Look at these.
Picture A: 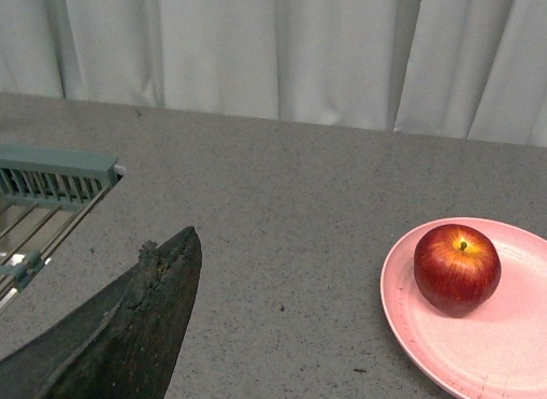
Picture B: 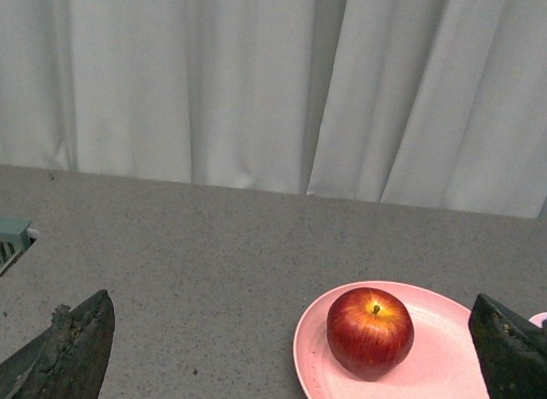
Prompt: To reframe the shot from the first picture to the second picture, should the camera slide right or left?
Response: Right.

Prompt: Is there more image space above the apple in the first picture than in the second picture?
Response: No.

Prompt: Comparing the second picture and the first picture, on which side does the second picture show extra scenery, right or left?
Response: Right.

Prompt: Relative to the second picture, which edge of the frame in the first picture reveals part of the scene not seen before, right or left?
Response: Left.

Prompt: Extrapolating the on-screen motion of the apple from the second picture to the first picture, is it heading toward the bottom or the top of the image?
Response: The top.

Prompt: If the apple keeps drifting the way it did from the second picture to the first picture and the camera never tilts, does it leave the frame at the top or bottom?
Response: Top.

